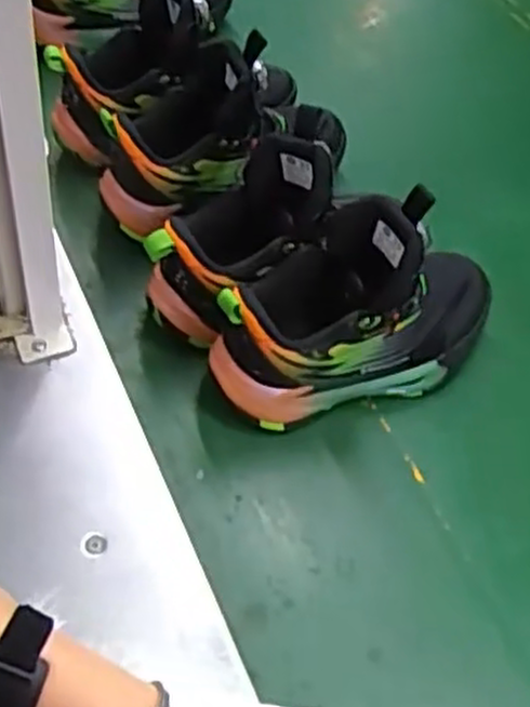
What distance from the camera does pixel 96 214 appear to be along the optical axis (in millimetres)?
729

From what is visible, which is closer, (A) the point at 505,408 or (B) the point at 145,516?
(B) the point at 145,516

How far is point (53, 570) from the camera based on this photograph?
512 millimetres

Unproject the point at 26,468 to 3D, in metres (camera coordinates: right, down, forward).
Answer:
(-0.160, 0.077, 0.552)

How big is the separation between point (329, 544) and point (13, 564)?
20.9 cm

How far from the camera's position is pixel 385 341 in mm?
609

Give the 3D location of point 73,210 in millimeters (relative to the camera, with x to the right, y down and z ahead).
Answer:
(-174, -130, 733)

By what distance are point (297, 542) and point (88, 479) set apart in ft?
0.482

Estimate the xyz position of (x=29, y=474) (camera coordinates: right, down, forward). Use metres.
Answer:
(-0.157, 0.081, 0.549)

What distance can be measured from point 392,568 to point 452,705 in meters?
0.086

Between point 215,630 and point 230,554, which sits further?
point 230,554

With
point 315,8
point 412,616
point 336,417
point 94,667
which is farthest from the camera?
point 315,8

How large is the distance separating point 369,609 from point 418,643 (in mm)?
35

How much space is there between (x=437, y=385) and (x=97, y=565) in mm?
296

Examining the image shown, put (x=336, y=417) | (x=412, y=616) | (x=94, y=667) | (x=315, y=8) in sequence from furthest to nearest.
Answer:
1. (x=315, y=8)
2. (x=336, y=417)
3. (x=412, y=616)
4. (x=94, y=667)

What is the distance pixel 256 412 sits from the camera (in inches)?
23.71

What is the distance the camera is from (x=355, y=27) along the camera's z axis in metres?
0.993

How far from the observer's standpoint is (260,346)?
0.556 metres

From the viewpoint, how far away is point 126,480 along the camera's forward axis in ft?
1.825

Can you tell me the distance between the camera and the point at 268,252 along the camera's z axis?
596 mm

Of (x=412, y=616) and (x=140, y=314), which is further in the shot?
(x=140, y=314)

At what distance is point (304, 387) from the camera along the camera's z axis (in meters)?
0.595

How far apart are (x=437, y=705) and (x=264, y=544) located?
138 mm
